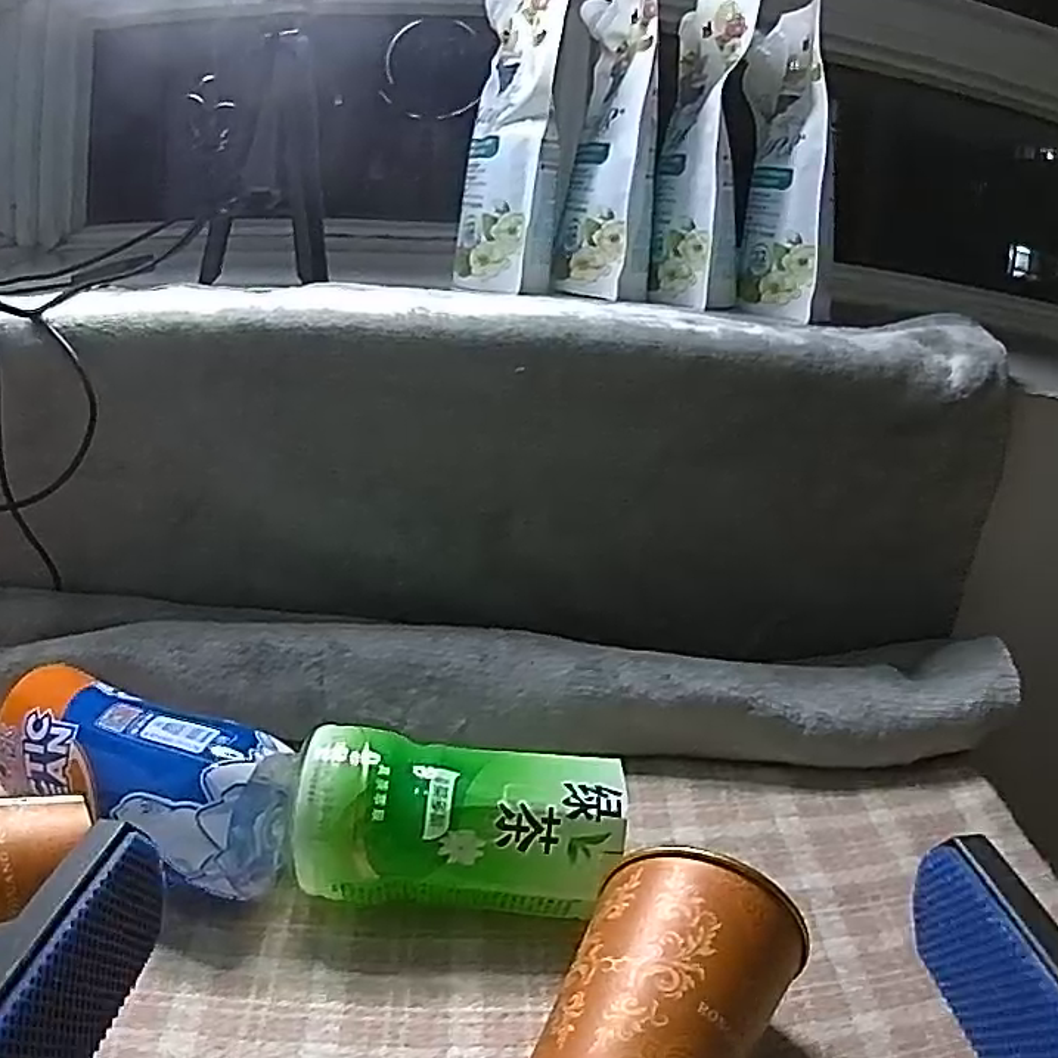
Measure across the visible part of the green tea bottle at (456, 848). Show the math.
True size ≈ 5.6 cm
Edges: (449, 906), (469, 748)
Size in the image = √((469 − 449)² + (906 − 748)²) = 159 px
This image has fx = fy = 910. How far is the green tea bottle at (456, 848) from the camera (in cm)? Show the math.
Distance from the camera = focal length × true size ÷ size in the image = 910 × 5.6 ÷ 159 = 32.1 cm
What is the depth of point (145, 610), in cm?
42.3
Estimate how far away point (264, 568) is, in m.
0.428
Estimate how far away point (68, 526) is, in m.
0.412
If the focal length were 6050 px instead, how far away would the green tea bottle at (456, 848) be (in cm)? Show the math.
Distance from the camera = focal length × true size ÷ size in the image = 6050 × 5.6 ÷ 159 = 213.1 cm
